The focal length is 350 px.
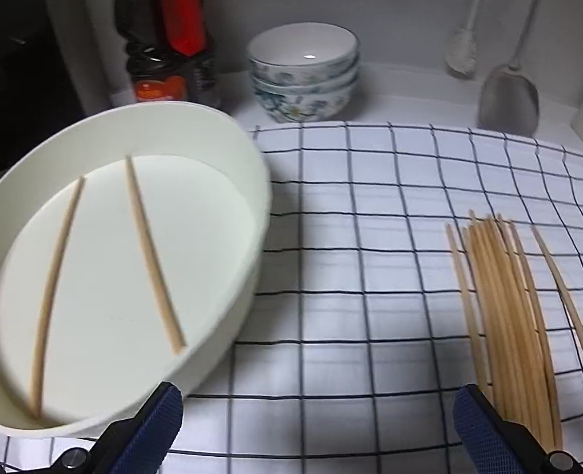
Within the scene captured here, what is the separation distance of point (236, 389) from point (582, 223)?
39.9 centimetres

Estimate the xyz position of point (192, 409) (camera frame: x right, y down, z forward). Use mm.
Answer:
(-67, 111, 205)

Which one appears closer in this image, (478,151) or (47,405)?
(47,405)

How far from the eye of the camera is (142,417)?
81 millimetres

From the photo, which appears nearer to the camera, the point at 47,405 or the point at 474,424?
the point at 474,424

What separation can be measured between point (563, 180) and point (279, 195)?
345 mm

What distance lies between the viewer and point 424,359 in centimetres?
22.3

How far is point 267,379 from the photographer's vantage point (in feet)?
0.714

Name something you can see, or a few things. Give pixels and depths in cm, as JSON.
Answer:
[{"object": "cloth", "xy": [376, 307], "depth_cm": 25.0}]

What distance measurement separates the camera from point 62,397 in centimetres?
18.5

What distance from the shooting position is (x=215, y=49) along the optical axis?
40.3 cm

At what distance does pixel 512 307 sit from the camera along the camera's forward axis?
240 mm

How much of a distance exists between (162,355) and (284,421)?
0.292ft

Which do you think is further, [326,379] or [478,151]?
[478,151]

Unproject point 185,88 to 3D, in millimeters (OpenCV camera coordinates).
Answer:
(-112, -158, 335)

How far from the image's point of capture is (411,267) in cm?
27.2

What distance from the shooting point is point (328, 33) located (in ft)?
1.154

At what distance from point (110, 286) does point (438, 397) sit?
9.90 inches
